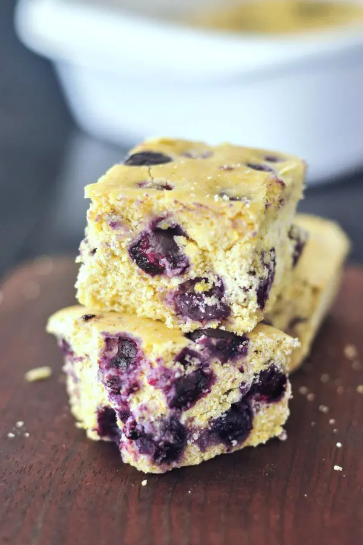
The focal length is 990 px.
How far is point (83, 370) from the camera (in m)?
0.254
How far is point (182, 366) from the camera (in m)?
0.231
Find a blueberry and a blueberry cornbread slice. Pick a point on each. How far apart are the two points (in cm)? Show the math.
Blueberry: at (160, 252), depth ~ 23.5 cm
Blueberry cornbread slice: at (173, 386), depth ~ 23.1 cm
Difference across the image ~ 3.2 cm
Depth difference = 23.5 - 23.1 = 0.4 cm
Distance = sqrt(difference across the image**2 + depth difference**2) = sqrt(3.2**2 + 0.4**2) = 3.2 cm
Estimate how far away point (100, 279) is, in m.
0.243
